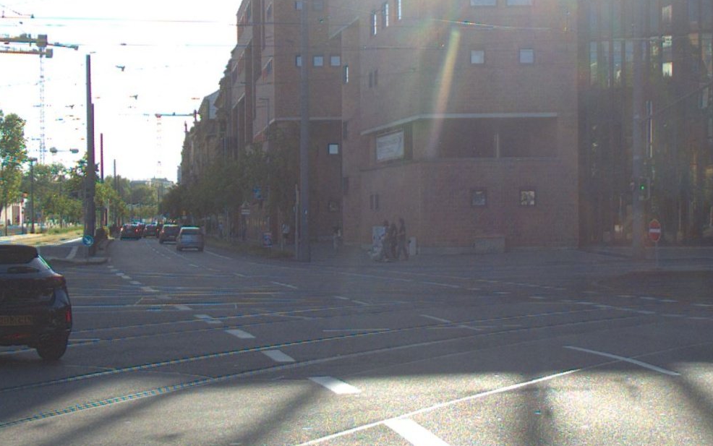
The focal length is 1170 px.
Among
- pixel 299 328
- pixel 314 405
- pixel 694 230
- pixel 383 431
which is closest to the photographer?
pixel 383 431

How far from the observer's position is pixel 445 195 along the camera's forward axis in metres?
57.2

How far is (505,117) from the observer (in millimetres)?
58311

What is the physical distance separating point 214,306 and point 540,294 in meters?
6.78

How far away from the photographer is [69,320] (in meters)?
13.8

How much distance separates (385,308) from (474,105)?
36.5 metres

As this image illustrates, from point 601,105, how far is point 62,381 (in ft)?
154

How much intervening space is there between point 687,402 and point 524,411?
1471 mm

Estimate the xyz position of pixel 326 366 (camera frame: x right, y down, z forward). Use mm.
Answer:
(-339, 1559, 13270)

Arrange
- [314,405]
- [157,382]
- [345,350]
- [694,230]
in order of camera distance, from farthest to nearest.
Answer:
[694,230]
[345,350]
[157,382]
[314,405]

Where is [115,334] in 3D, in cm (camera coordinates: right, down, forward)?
(-362, 160, 1769)

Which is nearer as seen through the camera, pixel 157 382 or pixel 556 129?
pixel 157 382

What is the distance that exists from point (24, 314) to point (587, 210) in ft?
152

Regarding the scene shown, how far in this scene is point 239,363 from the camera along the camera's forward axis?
45.3 feet

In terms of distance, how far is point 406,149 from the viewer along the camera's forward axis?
71108 mm

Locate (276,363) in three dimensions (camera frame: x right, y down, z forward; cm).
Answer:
(-94, 159, 1382)

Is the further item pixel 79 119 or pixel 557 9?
pixel 557 9

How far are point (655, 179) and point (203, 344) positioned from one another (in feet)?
149

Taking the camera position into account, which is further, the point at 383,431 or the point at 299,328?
the point at 299,328

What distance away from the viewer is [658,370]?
1193 centimetres

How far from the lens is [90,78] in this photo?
197 feet

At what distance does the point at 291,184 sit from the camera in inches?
2404

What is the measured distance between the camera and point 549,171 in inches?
2239
